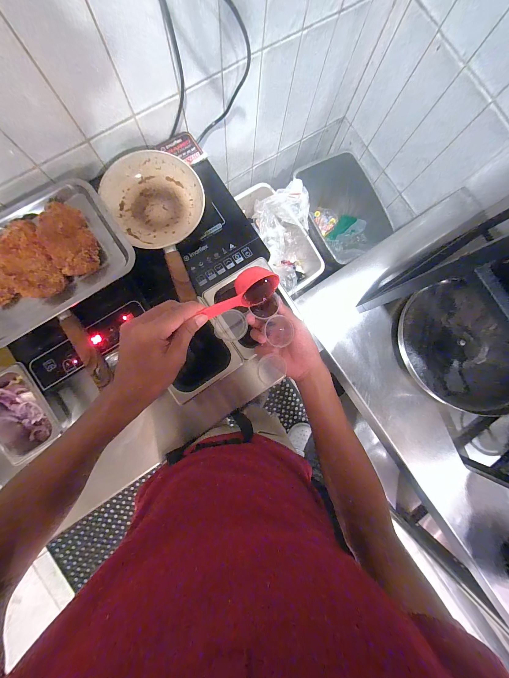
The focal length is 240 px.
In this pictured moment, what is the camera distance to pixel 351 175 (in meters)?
0.95

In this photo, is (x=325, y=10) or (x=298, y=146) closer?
(x=325, y=10)

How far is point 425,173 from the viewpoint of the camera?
28.80 inches

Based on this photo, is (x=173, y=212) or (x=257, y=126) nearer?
(x=173, y=212)

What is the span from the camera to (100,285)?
1.418 ft

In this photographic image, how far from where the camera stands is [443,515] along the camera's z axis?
1.912ft

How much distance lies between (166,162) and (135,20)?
180 mm

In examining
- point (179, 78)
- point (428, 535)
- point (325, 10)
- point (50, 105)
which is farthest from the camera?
point (428, 535)

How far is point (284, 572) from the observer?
341 millimetres

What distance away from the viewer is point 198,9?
0.39m

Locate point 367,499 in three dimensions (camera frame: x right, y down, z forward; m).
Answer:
(0.165, 0.234, 0.348)

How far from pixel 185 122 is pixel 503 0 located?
0.65m

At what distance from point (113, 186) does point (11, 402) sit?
1.608 feet

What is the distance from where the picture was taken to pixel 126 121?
46.6 centimetres

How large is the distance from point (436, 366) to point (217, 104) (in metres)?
0.81

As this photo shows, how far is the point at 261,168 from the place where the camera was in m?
0.84

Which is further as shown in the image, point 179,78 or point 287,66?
point 287,66

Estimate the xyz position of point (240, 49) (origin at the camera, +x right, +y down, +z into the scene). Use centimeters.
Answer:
(-2.7, -57.7, 47.6)

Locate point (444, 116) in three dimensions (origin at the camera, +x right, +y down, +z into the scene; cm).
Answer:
(49.7, -58.1, 62.4)

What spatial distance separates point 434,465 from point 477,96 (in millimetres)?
882

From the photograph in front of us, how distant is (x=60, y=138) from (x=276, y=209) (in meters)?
0.61

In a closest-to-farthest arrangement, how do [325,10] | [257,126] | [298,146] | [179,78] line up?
[179,78] < [325,10] < [257,126] < [298,146]

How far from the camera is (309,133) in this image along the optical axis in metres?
0.82
